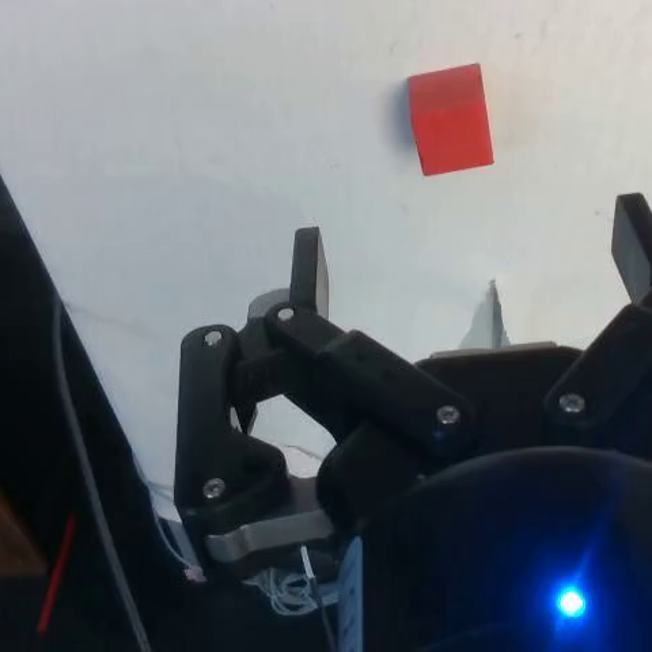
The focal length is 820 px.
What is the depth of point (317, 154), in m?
0.612
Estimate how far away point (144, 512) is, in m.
1.168
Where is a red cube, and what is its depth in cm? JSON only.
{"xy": [448, 101], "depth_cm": 52.9}
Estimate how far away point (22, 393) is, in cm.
132.2
